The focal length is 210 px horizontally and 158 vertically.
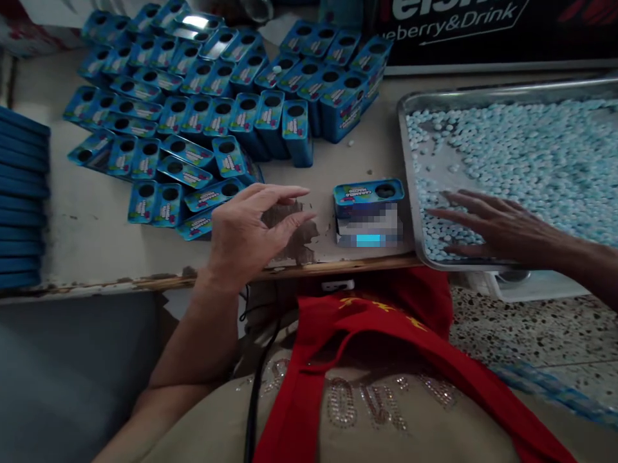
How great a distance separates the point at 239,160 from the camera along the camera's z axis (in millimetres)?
292

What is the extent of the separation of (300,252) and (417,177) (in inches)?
10.27

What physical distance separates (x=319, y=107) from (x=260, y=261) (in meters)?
0.307

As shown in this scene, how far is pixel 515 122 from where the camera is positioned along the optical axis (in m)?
0.342

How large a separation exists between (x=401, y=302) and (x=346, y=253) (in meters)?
0.175

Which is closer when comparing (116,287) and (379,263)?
(379,263)

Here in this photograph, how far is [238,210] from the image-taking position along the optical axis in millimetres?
181

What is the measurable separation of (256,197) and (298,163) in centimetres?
21.9

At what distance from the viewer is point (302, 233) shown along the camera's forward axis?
353mm

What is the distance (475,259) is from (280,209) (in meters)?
0.332

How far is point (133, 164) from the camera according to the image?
31.1 cm

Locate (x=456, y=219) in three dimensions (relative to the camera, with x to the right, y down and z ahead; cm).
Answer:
(20.6, -2.3, 27.7)

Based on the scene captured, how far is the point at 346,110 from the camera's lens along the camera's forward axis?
1.006 feet

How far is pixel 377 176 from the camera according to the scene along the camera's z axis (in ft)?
1.188

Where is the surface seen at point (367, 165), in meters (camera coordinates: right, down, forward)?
(0.105, -0.155, 0.363)

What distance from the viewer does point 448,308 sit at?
0.389 m

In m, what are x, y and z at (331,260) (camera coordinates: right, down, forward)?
(0.038, 0.065, 0.343)

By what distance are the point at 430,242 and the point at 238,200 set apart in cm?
29.2

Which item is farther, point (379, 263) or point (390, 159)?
point (390, 159)

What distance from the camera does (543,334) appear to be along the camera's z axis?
0.924 metres
